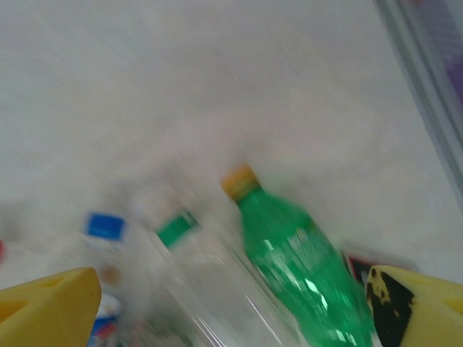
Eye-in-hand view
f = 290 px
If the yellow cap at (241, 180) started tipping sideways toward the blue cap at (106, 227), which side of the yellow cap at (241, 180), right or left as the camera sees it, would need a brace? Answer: Left.
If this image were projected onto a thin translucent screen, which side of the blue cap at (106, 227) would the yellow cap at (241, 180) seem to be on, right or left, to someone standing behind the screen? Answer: Left.
